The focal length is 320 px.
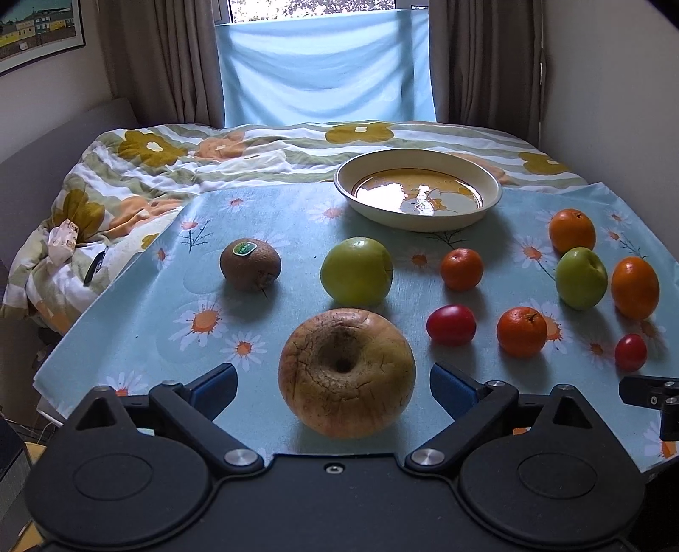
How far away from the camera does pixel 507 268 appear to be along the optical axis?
0.27 m

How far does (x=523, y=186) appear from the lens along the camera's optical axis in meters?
0.74

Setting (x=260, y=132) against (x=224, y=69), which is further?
(x=224, y=69)

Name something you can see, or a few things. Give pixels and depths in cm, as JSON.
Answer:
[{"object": "wrinkled apple", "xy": [346, 373], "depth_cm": 14.9}]

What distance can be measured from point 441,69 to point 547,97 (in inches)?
20.63

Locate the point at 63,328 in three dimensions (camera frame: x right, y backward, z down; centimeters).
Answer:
(-74.5, -63.0, 9.2)

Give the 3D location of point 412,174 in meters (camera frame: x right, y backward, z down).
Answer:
(0.108, -0.405, -0.166)

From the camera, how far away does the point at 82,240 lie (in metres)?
0.77

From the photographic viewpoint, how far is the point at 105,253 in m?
0.70

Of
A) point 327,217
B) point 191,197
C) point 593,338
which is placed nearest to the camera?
point 593,338

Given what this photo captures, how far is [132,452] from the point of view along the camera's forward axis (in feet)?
0.18

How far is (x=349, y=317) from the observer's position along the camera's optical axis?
0.16 m

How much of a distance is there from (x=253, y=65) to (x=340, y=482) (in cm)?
179.5

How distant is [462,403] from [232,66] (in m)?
1.81

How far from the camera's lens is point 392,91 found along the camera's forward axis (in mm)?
1367

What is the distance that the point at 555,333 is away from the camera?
0.682 feet

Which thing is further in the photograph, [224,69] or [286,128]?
[224,69]

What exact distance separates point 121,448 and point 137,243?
30.75 inches
